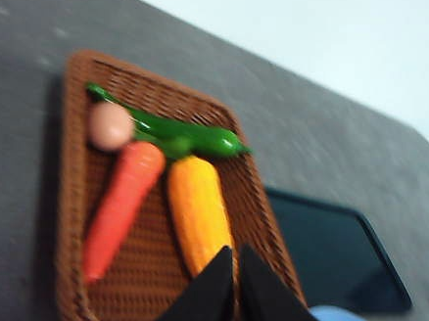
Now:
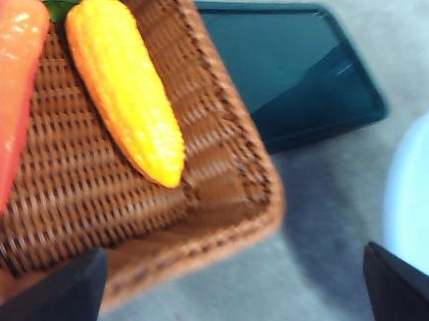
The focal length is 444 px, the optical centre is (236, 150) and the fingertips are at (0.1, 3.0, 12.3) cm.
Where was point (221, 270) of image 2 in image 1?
out of view
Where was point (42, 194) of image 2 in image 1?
[123, 282]
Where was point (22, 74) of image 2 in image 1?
[136, 192]
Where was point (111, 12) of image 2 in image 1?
[203, 167]
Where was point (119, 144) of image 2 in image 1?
[188, 257]
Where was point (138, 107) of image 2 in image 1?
[209, 231]
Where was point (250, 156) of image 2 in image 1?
[287, 288]
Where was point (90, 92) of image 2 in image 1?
[176, 218]
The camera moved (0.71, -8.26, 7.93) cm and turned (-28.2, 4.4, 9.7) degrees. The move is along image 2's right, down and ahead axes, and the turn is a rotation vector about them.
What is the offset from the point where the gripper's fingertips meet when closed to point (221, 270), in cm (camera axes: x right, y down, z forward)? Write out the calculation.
Same point in image 1: out of view, so can't triangulate
Estimated depth ≈ 32.3 cm
Right of the camera = (x − centre x) × depth / focal length = (221 − 236) × 32.3 / 444 = -1.1 cm
Down from the camera = (y − centre y) × depth / focal length = (270 − 150) × 32.3 / 444 = 8.7 cm
From the fingertips = (right, down, depth) − fingertips = (-1.1, 8.7, 32.3) − (0.1, 3.0, 12.3) = (-1.2, 5.7, 20.0) cm
Between the fingers? no
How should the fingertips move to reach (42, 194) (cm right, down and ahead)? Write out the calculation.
Same point in image 1: (123, 282)
Lens distortion: small
With the camera's turn undone = (123, 282) rotated by (28.2, -4.4, -9.7) degrees = (95, 80)
Parallax in y = 80 − 194 = -114 px
Pixels from centre = 80 − 150 = -70 px
Depth = (focal length × move down − pixels from centre × move ahead) / parallax = (444 × (-8.26) − (-70) × 7.93) / (-114) = (-3667.44 − (-555.1)) / (-114) = -3112.34 / (-114) = 27.3 cm
Right of the camera = (x − centre x) × depth / focal length = (42 − 236) × 27.3 / 444 = -11.9 cm
Down from the camera = (y − centre y) × depth / focal length = (194 − 150) × 27.3 / 444 = 2.7 cm
From the fingertips = (right, down, depth) − fingertips = (-11.9, 2.7, 27.3) − (0.1, 3.0, 12.3) = (-12.0, -0.3, 15.0) cm
Between the fingers? no
